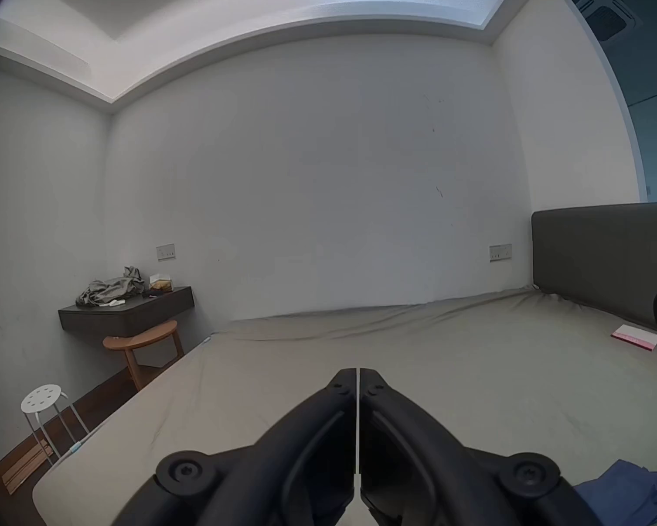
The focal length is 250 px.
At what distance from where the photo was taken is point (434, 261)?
1.344m

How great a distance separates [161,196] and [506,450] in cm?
208.2

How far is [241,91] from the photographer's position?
1.337m

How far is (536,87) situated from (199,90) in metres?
2.245

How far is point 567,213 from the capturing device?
87.3cm

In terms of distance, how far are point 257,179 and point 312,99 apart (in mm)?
596

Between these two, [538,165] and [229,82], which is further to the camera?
[229,82]

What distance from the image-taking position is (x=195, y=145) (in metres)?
1.402

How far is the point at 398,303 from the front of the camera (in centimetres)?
138.7

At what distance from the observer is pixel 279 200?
1387 millimetres

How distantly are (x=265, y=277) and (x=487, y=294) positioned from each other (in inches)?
53.31

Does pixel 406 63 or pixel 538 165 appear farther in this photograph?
pixel 406 63

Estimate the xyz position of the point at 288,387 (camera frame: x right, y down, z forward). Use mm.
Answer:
(-133, 389, 714)

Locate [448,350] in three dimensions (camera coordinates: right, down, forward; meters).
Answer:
(0.422, 0.318, 0.778)

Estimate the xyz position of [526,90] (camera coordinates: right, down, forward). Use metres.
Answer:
(1.229, -1.137, 0.972)

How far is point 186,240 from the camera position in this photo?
58.08 inches

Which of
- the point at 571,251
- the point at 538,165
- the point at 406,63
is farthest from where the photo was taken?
the point at 406,63

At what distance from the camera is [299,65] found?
4.222ft

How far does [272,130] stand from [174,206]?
81.9 centimetres

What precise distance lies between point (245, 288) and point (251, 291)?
44 mm

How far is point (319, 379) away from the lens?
74.4cm

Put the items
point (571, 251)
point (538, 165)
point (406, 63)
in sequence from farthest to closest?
point (406, 63) > point (538, 165) > point (571, 251)

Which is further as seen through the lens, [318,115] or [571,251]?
[318,115]
